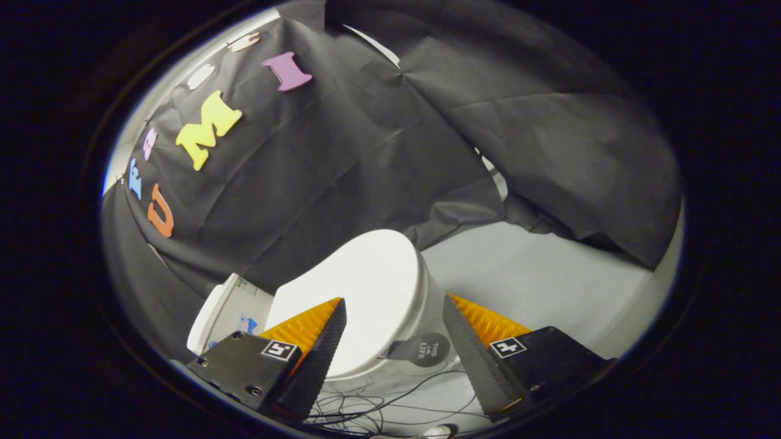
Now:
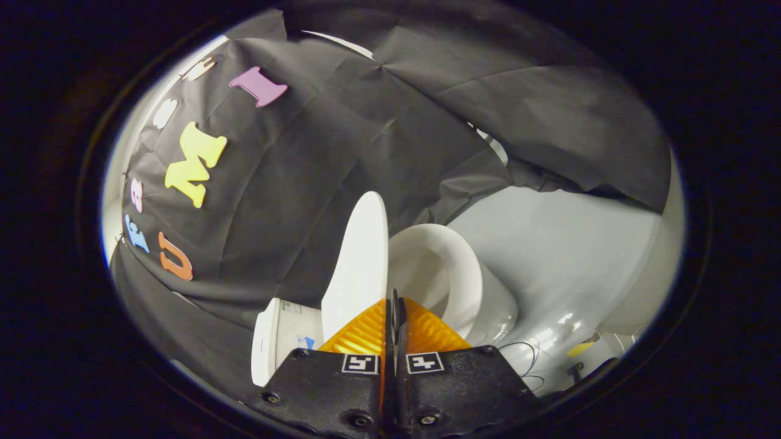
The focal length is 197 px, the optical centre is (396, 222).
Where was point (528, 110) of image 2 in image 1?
[535, 140]
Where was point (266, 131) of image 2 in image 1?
[279, 114]
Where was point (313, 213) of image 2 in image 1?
[298, 204]
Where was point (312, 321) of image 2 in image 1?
[261, 305]
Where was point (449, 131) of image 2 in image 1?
[453, 152]
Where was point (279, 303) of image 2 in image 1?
[236, 279]
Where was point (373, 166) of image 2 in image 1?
[370, 172]
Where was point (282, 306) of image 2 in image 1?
[238, 283]
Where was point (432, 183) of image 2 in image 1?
[424, 202]
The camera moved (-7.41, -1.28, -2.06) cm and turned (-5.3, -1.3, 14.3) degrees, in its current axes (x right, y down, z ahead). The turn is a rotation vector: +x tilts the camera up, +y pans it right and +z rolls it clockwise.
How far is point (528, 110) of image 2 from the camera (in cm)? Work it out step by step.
Same point in image 1: (535, 140)
Lens distortion: too large to triangulate
Depth by eye: about 40.2 cm
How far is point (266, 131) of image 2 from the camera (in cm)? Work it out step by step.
Same point in image 1: (279, 114)
Lens distortion: too large to triangulate
Depth by eye: about 63.6 cm
